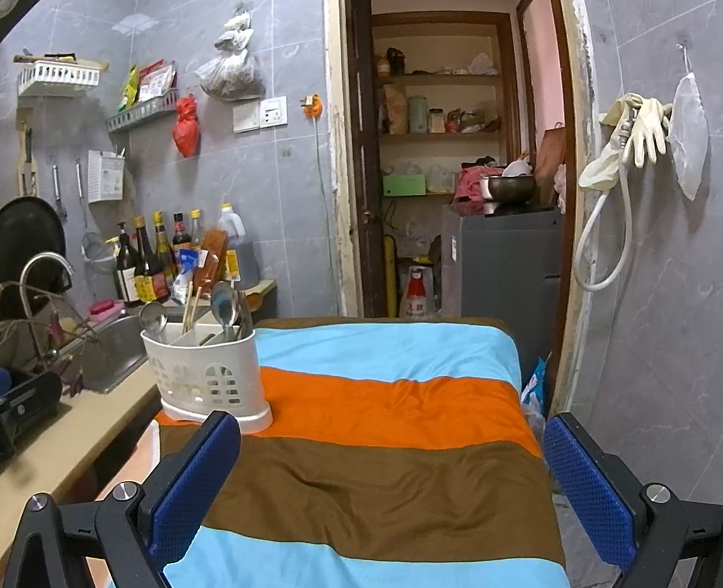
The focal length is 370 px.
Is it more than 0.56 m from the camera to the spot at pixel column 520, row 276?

yep

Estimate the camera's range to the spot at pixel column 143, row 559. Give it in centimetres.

Somewhere near 4.5 cm.

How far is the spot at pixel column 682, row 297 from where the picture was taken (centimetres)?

58.2 cm.

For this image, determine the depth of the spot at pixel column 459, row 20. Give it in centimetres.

It's about 172.5 cm away.

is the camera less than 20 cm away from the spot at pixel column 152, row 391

nope

